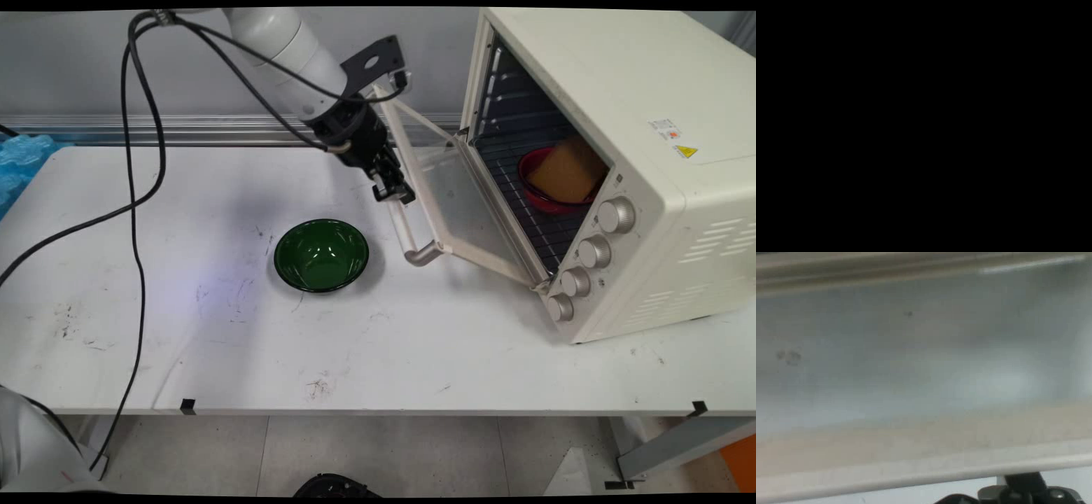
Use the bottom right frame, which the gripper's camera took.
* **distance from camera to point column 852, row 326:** 37.5 cm
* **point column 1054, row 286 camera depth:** 37.0 cm
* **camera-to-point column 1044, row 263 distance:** 37.5 cm
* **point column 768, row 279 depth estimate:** 38.7 cm
